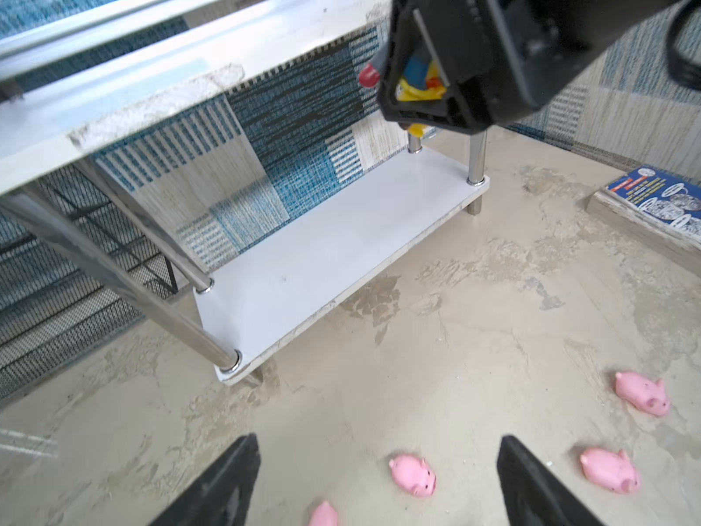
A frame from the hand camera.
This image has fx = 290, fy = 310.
[INFO] width across the pink pig located at (x=413, y=475) (centimeters): 3.5
[INFO] the pink pig located at (x=413, y=475) camera depth (centimeters): 30.3
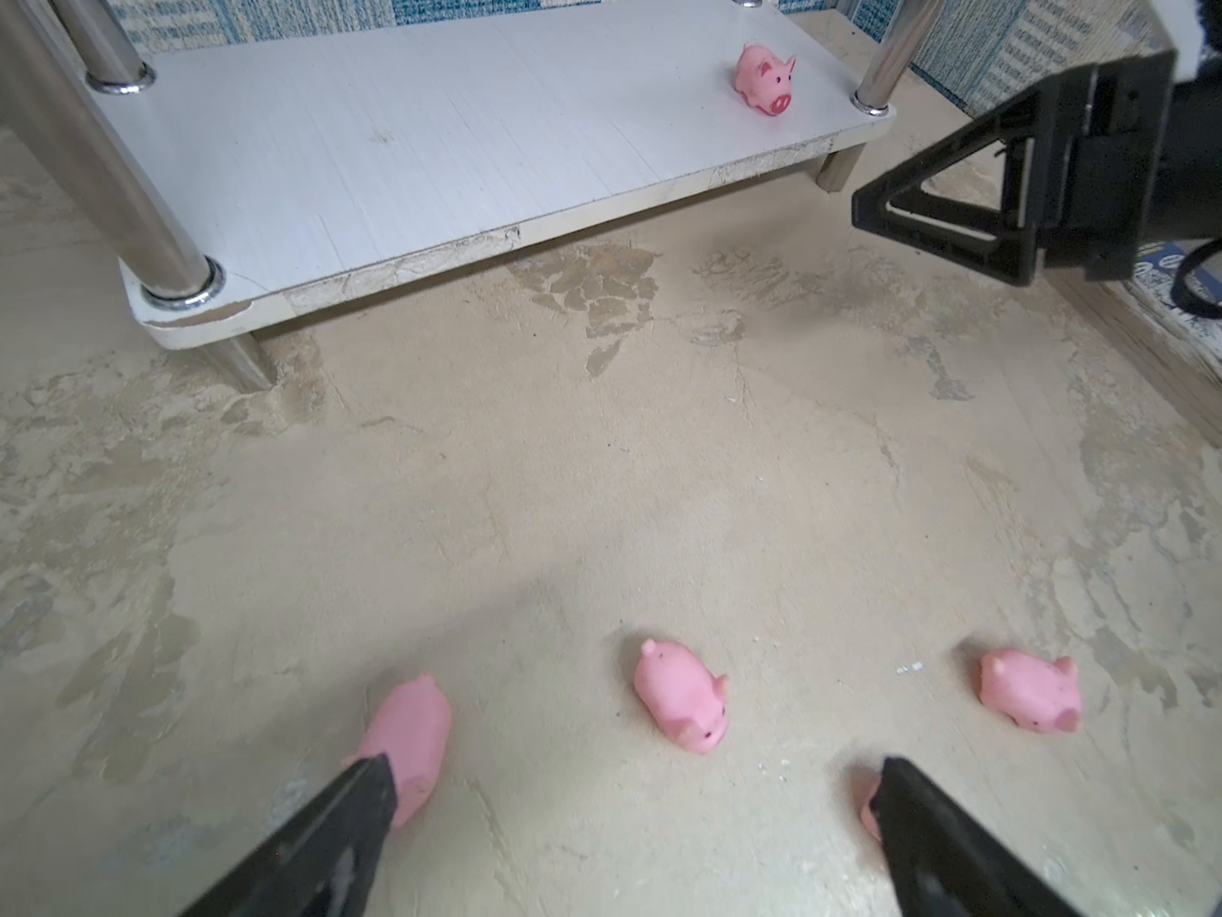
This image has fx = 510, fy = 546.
[INFO] the pink pig located at (x=676, y=685) camera depth (centimeters): 21.7
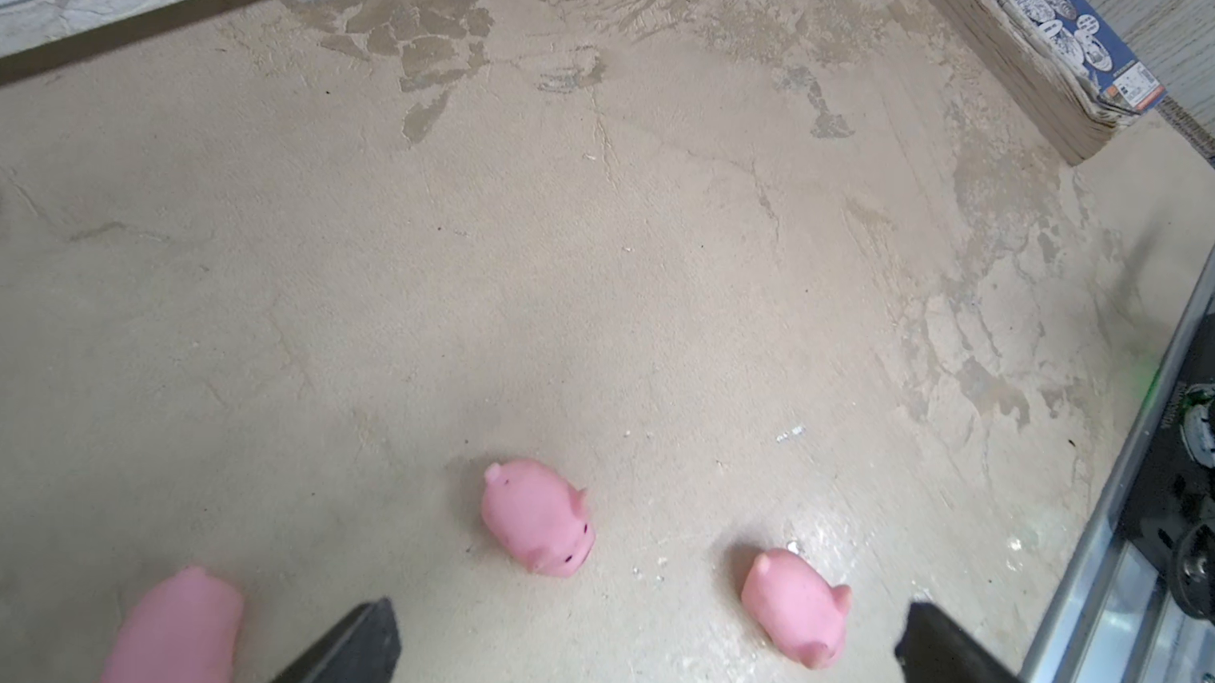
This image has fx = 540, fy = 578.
[INFO] the pink pig located at (x=532, y=504) camera depth (centimeters): 19.7
